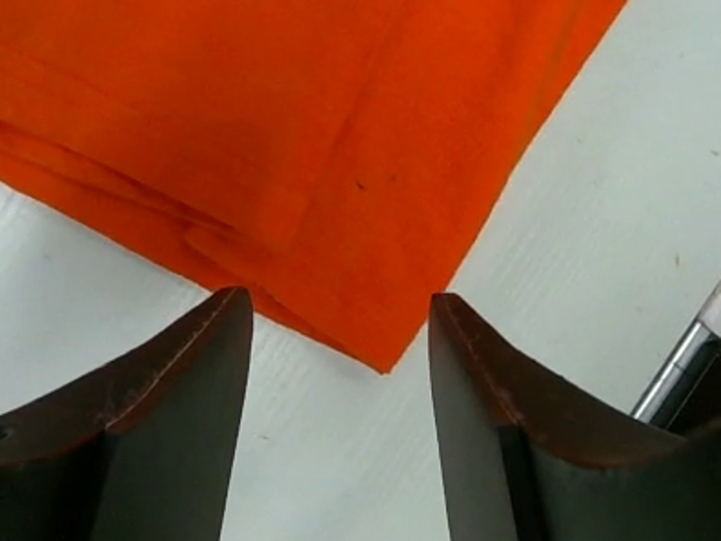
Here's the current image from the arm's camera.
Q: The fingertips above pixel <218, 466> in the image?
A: yes
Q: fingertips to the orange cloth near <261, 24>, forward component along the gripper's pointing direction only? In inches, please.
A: 4.5
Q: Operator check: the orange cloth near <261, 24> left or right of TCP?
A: left
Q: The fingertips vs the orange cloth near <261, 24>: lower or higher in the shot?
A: lower
